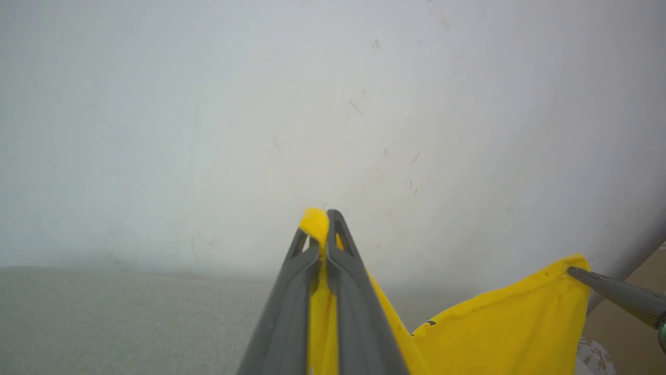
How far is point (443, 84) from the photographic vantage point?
43.5 cm

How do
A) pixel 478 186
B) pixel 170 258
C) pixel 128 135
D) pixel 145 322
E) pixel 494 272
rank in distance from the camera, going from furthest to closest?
pixel 494 272 > pixel 478 186 > pixel 170 258 > pixel 128 135 > pixel 145 322

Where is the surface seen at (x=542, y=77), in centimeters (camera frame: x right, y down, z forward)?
(38.2, -18.2, 45.2)

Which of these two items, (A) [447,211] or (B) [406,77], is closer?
(B) [406,77]

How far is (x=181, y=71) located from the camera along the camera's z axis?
377 millimetres

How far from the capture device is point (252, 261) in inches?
19.77

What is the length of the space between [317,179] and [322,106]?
0.135m

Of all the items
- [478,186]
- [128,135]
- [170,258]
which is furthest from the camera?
[478,186]

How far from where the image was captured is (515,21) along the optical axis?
1.342ft

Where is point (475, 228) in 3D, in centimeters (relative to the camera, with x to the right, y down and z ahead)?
(33.0, 11.5, 58.6)

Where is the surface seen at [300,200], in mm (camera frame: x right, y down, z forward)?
(-61, 42, 501)

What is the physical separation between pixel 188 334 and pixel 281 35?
415 mm

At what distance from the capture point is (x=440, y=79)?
17.01 inches

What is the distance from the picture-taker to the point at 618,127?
20.19 inches

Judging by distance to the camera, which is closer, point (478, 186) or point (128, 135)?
point (128, 135)

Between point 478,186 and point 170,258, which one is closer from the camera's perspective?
point 170,258

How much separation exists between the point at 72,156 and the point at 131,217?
0.125m

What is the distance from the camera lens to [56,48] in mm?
319

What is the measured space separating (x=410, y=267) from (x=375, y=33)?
20.16 inches

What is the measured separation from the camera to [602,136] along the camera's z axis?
517 millimetres

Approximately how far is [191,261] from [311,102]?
360mm

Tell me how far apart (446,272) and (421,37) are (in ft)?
1.775

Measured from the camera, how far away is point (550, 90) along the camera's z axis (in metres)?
0.463
